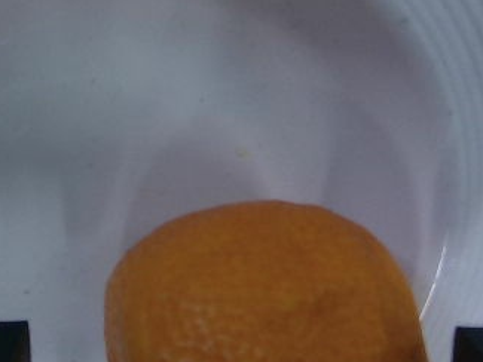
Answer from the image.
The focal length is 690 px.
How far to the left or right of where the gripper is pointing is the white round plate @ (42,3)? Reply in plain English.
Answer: It's 41 mm left.
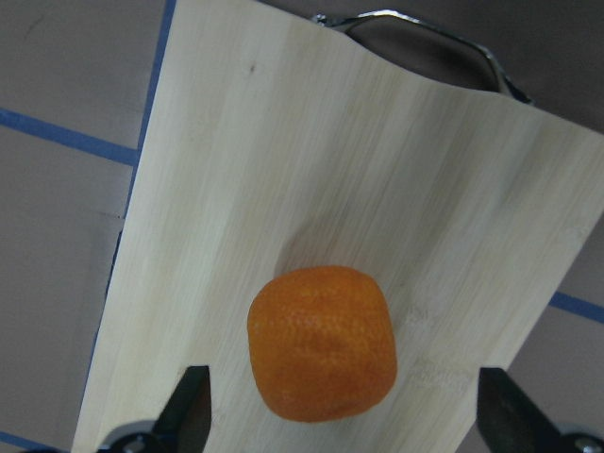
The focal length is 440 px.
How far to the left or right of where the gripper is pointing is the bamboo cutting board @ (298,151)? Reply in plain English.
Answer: It's 16 mm left.
